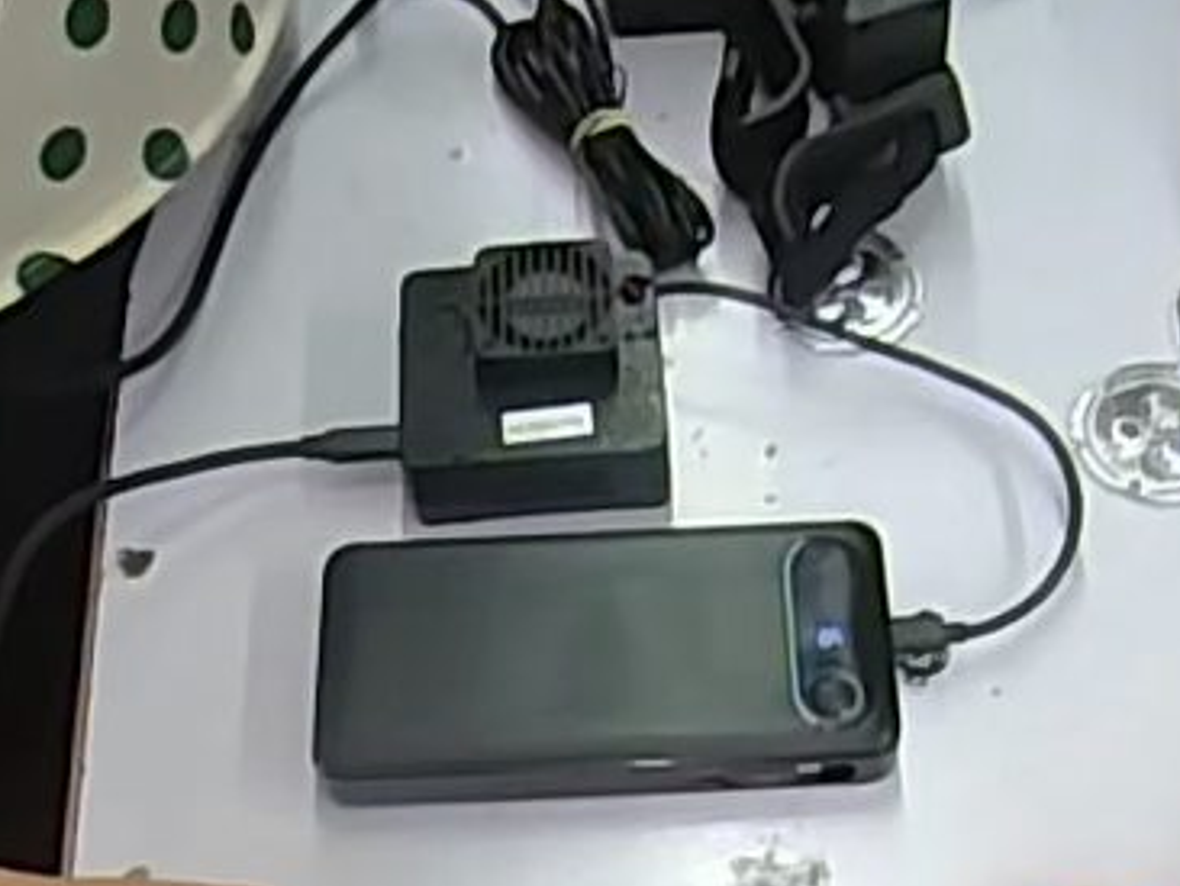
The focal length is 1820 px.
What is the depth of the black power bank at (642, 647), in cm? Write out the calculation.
Opposite edges: (317, 673), (897, 655)
True size ≈ 16.0 cm
Apparent size = √((897 − 317)² + (673 − 655)²) = 580 px
Depth = focal length × true size ÷ apparent size = 1820 × 16.0 ÷ 580 = 50.2 cm
